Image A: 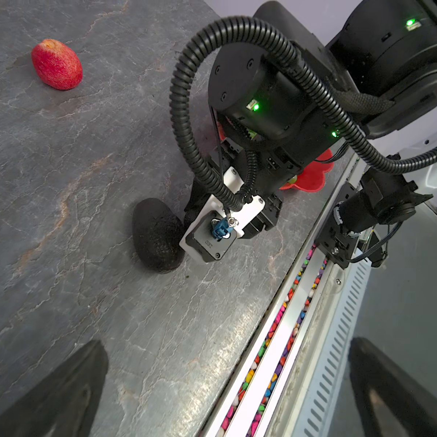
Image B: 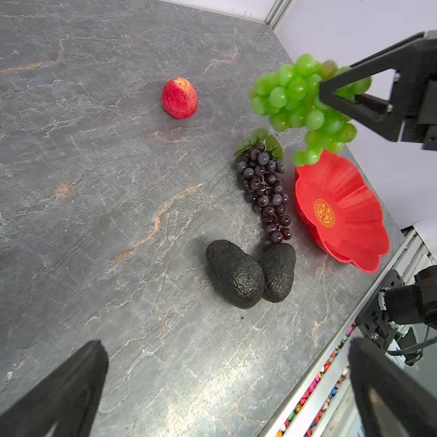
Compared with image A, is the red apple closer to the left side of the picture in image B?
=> No
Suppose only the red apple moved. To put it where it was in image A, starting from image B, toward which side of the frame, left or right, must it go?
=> Left
